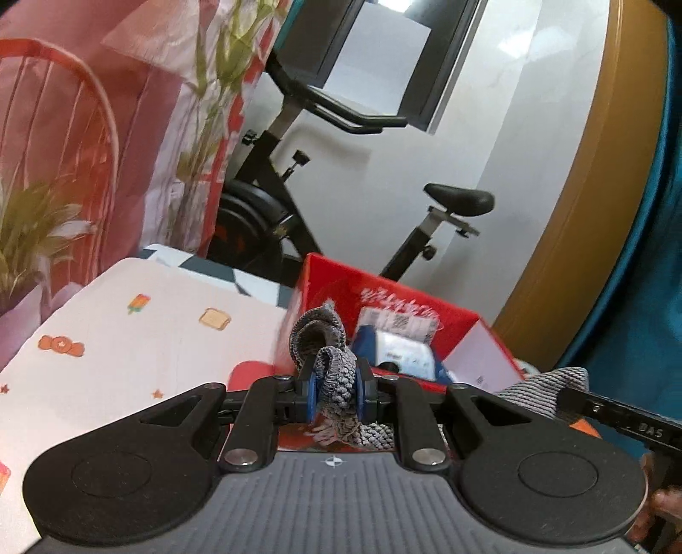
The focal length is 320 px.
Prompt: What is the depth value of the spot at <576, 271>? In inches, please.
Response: 28.6

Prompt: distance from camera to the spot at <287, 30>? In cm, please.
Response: 107.7

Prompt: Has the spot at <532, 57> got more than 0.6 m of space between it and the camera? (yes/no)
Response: Yes.

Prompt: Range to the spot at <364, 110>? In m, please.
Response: 1.115

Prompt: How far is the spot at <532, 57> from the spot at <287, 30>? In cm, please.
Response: 109.3

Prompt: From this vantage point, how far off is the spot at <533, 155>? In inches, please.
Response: 34.2

